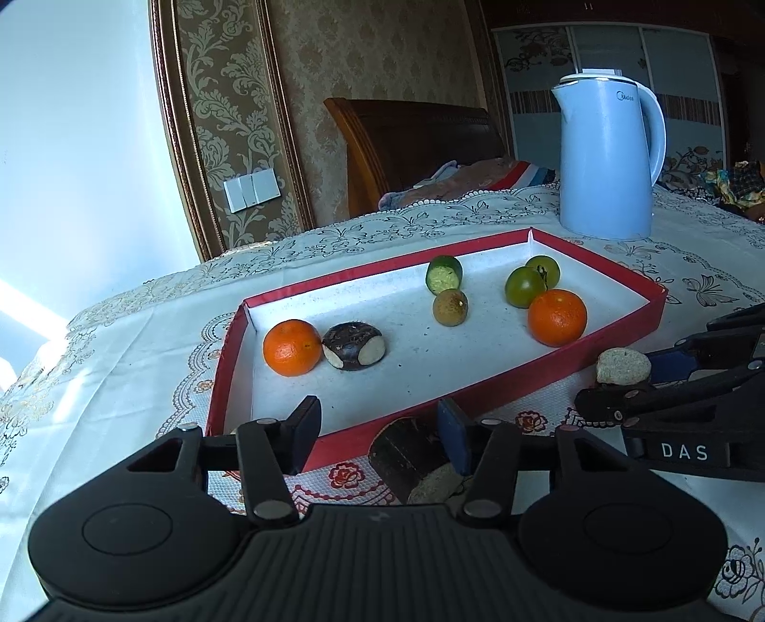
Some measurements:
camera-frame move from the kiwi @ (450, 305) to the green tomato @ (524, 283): 6.3 centimetres to the right, 1.8 centimetres up and 0.3 centimetres forward
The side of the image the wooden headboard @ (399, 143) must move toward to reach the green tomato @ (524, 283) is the right.
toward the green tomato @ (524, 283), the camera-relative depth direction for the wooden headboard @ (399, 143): closer
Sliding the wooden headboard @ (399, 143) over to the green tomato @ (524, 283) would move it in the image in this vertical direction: down.
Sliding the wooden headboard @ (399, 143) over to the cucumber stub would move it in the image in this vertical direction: down.
